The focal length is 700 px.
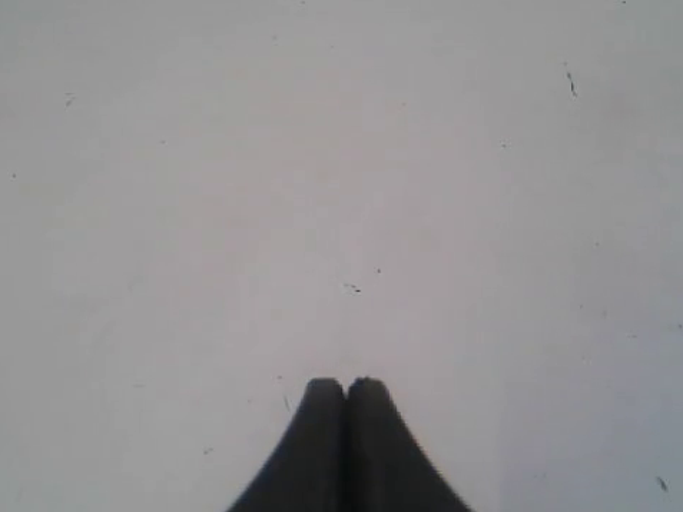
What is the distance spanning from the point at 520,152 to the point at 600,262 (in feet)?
0.262

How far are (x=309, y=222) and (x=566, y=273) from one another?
0.113 metres

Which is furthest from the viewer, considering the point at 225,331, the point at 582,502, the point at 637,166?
the point at 637,166

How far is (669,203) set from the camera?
330mm

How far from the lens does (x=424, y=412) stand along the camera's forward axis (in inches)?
9.77

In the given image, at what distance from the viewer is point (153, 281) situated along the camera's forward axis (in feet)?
0.969

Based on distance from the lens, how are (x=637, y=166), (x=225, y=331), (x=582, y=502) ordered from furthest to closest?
(x=637, y=166) > (x=225, y=331) > (x=582, y=502)

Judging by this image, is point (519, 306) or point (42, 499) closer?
point (42, 499)

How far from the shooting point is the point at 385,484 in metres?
0.084

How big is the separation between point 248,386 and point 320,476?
176 millimetres

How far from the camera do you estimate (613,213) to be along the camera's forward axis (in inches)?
12.77

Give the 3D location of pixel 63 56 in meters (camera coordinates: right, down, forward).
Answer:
(-0.167, -0.120, 0.423)

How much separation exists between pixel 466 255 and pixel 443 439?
92 millimetres

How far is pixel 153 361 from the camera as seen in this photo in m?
0.266

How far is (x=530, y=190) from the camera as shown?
33.6cm

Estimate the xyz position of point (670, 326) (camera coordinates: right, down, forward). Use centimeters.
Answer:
(12.7, 2.7, 27.6)

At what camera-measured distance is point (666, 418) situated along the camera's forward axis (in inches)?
9.68

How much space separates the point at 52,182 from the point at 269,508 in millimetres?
302

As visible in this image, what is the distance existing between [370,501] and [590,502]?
16.8 cm

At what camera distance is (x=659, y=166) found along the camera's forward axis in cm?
35.0

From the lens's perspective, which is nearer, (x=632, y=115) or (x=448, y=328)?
(x=448, y=328)

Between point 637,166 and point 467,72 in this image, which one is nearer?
point 637,166

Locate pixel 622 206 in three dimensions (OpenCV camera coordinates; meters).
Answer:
(0.130, -0.023, 0.328)
